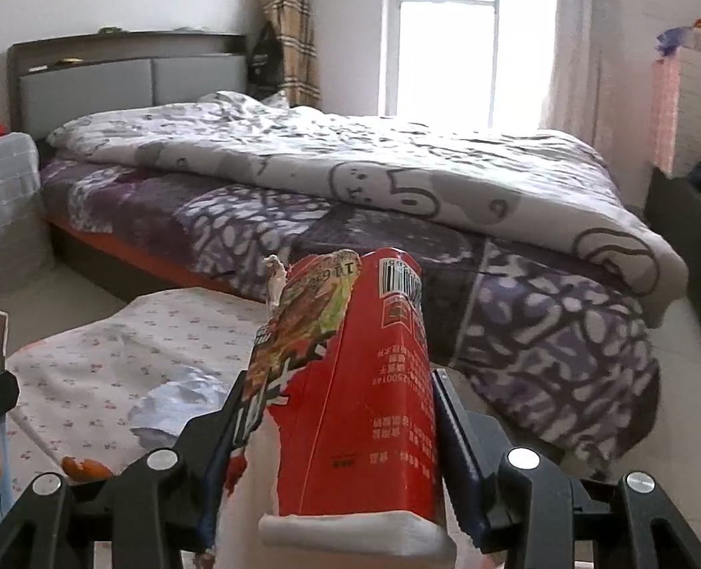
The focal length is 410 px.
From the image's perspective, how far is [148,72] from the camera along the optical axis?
1.67m

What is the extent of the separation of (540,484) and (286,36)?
9.113 ft

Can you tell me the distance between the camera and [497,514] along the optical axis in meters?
0.07

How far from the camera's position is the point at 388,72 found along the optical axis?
2.47 metres

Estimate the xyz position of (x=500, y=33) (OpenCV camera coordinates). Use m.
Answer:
(0.920, -1.524, 2.039)

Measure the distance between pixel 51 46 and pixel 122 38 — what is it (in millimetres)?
394

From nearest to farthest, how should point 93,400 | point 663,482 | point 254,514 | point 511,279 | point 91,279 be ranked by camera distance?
point 254,514 < point 93,400 < point 511,279 < point 663,482 < point 91,279

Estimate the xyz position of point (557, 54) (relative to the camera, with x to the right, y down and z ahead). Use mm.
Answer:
(1168, -1282, 1822)

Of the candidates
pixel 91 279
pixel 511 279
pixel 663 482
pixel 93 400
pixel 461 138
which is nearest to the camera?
pixel 93 400

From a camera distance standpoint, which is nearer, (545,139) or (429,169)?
(429,169)

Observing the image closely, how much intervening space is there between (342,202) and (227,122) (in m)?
1.23

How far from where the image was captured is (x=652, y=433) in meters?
0.67

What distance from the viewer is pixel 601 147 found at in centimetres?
190.4

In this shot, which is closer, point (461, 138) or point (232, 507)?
point (232, 507)

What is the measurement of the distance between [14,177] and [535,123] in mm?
2609

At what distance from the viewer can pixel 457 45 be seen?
2.21m

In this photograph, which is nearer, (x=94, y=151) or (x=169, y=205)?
(x=169, y=205)

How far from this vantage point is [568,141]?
138.0cm

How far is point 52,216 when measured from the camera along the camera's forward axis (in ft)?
3.66

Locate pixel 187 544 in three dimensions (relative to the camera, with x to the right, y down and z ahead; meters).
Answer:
(-0.030, 0.049, 0.062)

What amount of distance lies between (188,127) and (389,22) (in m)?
1.58

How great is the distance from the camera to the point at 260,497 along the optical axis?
7.6 centimetres

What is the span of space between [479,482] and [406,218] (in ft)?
1.99
